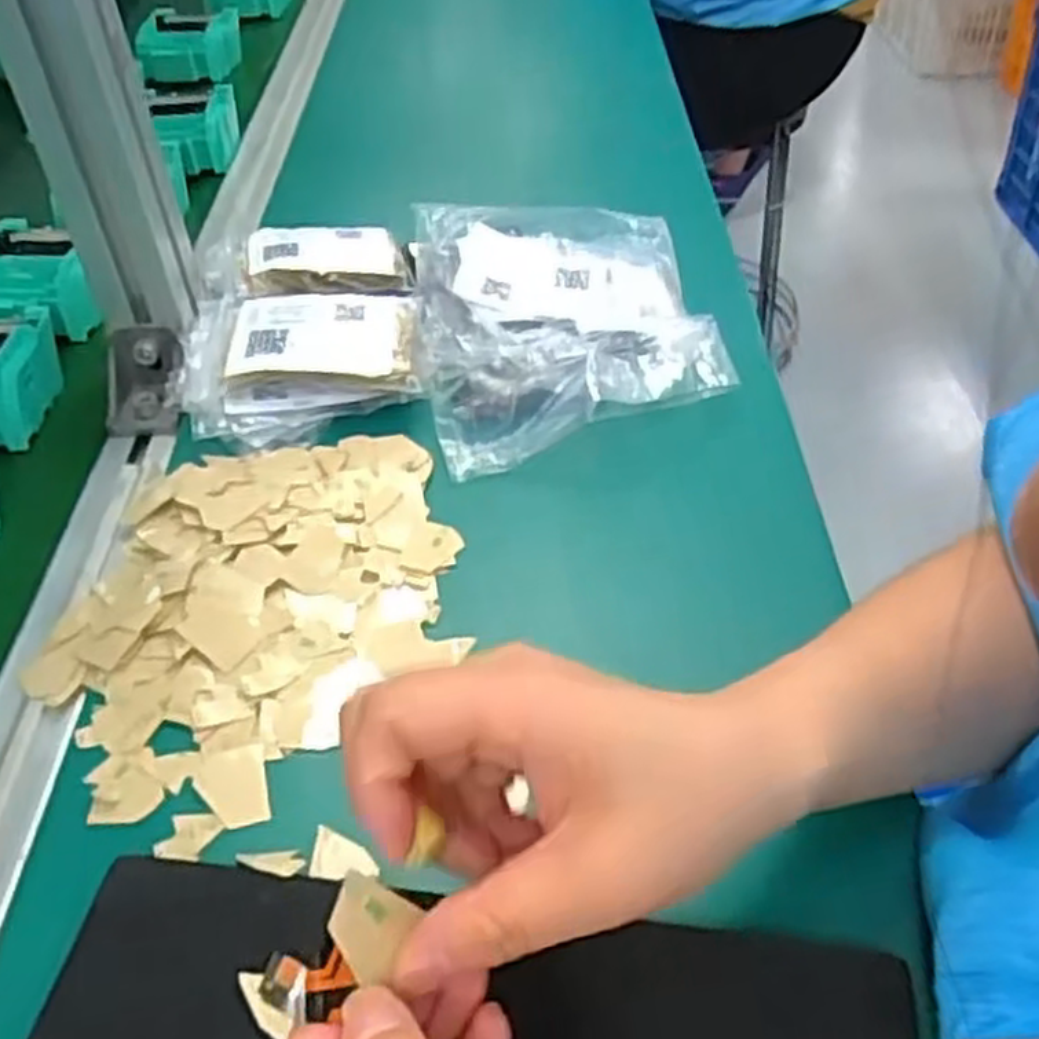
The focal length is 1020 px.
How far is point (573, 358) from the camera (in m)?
0.54
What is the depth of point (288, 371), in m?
0.51
